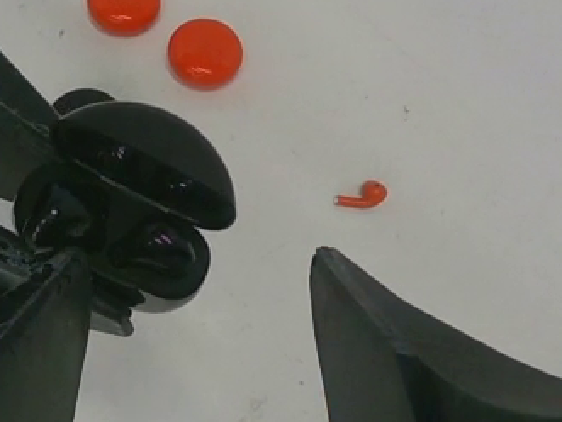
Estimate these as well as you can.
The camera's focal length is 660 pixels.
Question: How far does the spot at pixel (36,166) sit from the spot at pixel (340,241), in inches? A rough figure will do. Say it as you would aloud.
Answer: ten inches

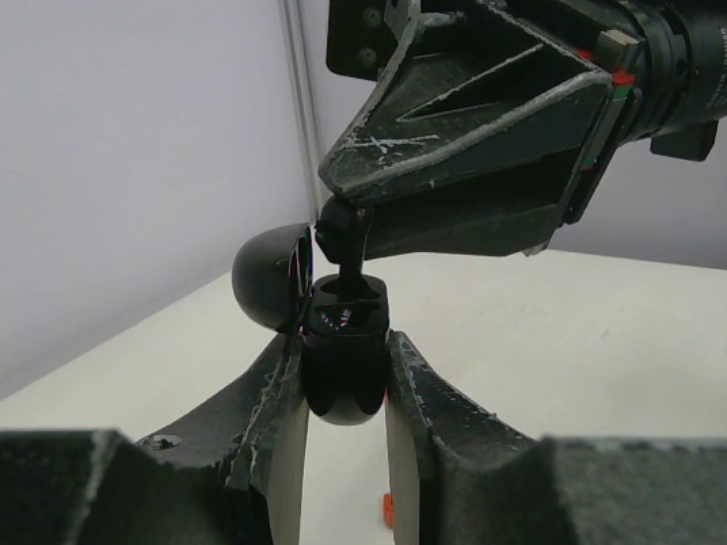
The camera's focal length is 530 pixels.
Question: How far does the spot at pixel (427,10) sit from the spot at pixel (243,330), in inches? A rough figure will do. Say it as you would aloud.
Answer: twenty inches

